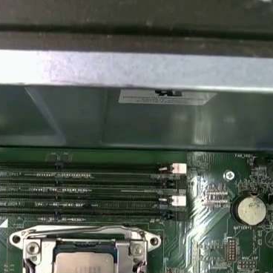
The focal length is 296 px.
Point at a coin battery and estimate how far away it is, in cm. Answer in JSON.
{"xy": [251, 209], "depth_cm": 19.9}
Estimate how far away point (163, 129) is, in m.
0.15
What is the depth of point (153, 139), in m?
0.17
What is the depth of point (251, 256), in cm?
20.4
